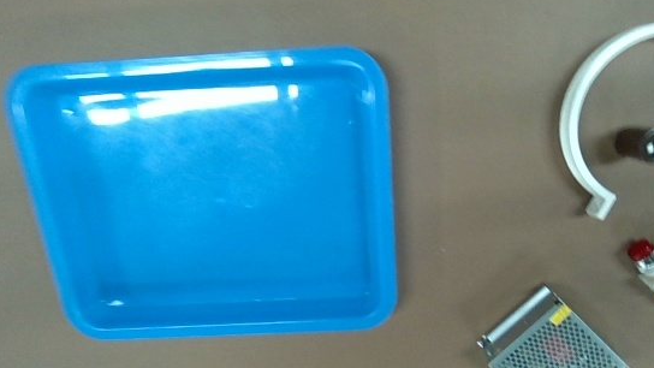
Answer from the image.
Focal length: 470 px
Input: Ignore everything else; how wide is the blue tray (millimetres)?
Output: 337 millimetres
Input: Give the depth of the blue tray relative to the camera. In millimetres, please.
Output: 427 millimetres
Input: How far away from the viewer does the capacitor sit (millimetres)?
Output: 401 millimetres
